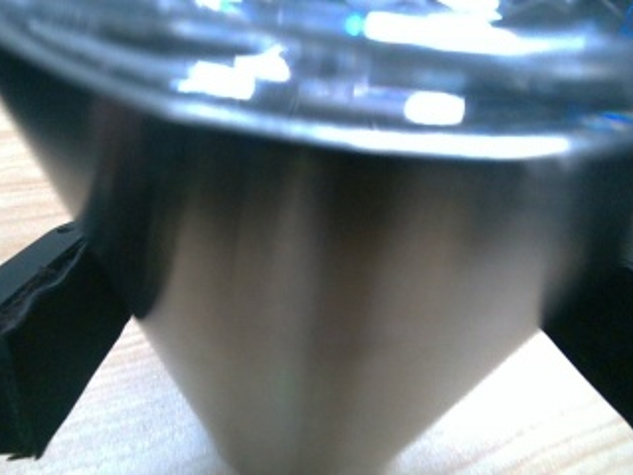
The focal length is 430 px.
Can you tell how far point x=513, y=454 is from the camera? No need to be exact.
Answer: 16 centimetres
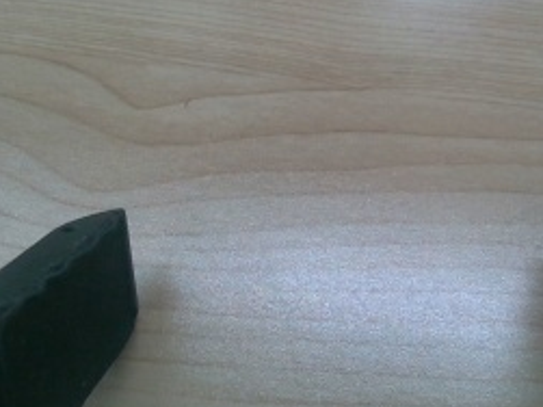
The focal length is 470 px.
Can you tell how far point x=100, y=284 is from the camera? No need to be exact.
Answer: 8 centimetres
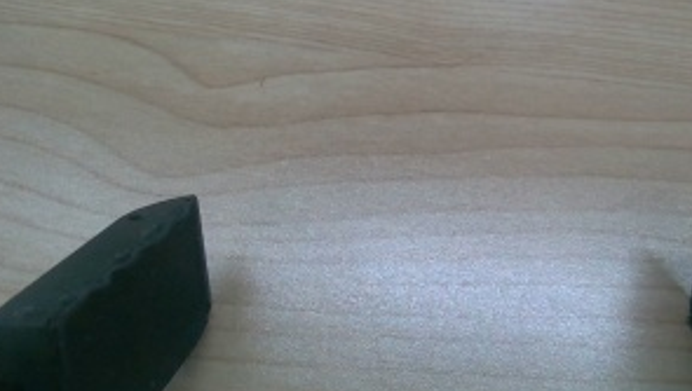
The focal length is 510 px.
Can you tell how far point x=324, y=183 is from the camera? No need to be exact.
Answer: 11 centimetres
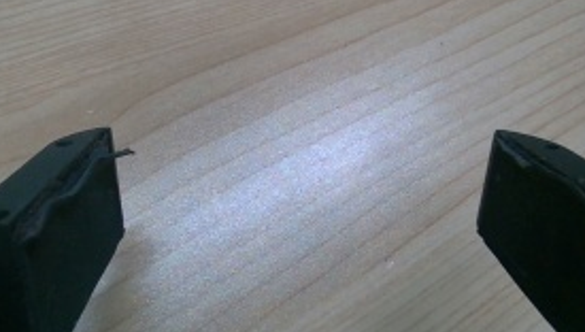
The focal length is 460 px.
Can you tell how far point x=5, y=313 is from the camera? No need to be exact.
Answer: 7 centimetres
